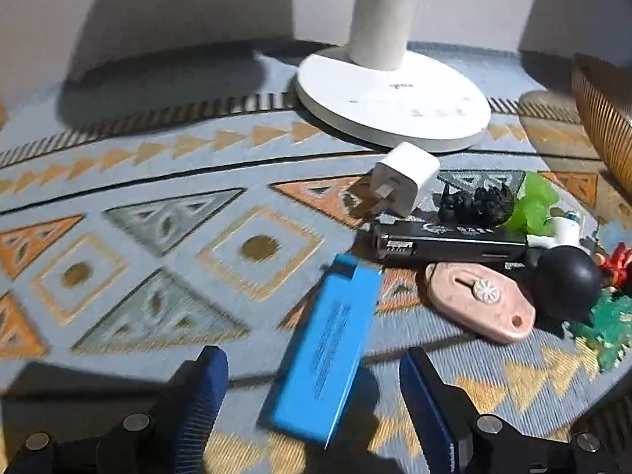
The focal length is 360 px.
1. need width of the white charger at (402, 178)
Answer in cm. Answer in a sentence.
The breadth of the white charger at (402, 178) is about 2.9 centimetres.
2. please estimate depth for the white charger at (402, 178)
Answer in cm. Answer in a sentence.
The range from the camera to the white charger at (402, 178) is 17.1 centimetres.
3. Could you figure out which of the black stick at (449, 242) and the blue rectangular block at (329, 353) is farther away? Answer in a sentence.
Of the black stick at (449, 242) and the blue rectangular block at (329, 353), the one with the larger depth is the black stick.
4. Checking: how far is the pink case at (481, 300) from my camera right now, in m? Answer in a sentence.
The pink case at (481, 300) has a depth from the camera of 0.146 metres.
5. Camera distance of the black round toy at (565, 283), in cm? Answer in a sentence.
The distance between the lens and the black round toy at (565, 283) is 13.5 centimetres.
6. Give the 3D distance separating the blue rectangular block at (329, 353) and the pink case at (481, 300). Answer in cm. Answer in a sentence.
The blue rectangular block at (329, 353) and the pink case at (481, 300) are 7.3 centimetres apart.
